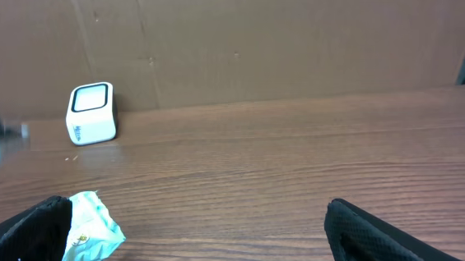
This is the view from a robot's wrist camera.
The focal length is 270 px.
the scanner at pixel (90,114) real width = 93 mm
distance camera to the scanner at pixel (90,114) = 514 mm
